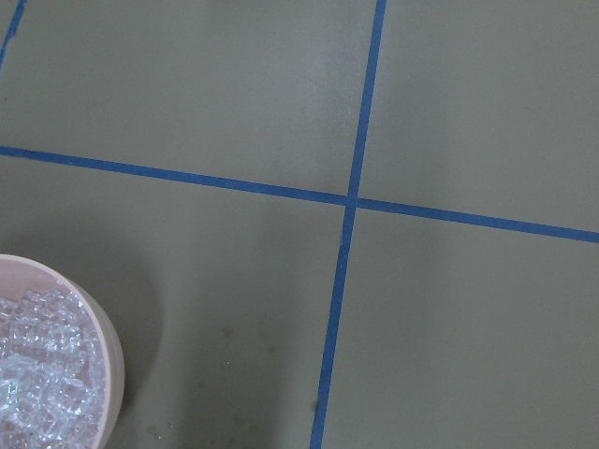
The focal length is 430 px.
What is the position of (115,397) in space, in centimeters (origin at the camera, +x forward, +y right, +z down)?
(32.3, -13.8, 13.0)

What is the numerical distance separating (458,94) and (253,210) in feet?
0.794

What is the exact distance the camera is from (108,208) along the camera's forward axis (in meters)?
0.433

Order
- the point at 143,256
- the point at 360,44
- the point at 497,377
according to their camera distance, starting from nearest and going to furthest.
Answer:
the point at 497,377, the point at 143,256, the point at 360,44

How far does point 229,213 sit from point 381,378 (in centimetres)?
21.0

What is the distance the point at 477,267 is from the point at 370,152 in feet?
0.498

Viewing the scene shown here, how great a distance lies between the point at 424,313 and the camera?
1.317 ft

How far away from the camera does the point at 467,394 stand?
1.264ft

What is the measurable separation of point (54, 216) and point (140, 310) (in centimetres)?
13.2

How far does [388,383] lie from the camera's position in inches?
15.33

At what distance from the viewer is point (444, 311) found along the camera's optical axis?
40.1 cm

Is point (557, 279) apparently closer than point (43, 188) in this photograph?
Yes

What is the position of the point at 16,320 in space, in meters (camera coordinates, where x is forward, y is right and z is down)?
(0.375, -0.247, 0.085)

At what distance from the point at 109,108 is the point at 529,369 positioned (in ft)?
1.589

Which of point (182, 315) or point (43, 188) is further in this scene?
point (43, 188)

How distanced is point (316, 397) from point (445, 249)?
0.182m

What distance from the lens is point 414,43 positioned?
46.2cm

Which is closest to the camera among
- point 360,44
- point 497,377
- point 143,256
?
point 497,377

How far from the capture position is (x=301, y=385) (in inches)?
15.40

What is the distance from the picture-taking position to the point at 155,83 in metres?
0.461

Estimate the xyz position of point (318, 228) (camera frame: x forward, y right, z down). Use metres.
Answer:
(0.422, 0.018, 0.006)

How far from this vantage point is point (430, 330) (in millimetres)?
398

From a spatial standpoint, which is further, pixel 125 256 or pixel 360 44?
pixel 360 44
